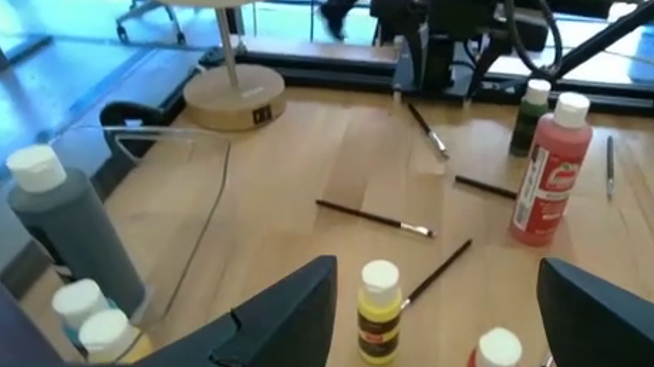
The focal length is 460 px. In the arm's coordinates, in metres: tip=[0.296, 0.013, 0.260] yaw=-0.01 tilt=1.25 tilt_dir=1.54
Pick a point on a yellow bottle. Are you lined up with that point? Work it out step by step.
Yellow bottle: pixel (378, 313)
Spot straight below the gripper: below the picture
Gap right in the picture ≈ -0.009 m
Gap up in the picture ≈ 0.136 m
Picture right, in the arm's axes = (cos(yaw), sin(yaw)) = (cos(-0.01), sin(-0.01)) = (1.000, -0.010)
Picture up, in the arm's axes = (-sin(yaw), cos(yaw)) = (0.010, 1.000)
Move = gap right × picture right + gap up × picture up = -0.009 × (1.000, -0.010) + 0.136 × (0.010, 1.000) = (-0.008, 0.136) m
New position = tip + move = (0.296, 0.013) + (-0.008, 0.136) = (0.288, 0.149) m
Distance to move = √((-0.008)² + 0.136²) = 0.136 m
Lined up (within 0.02 m)? 0.136 ≥ 0.02, so no
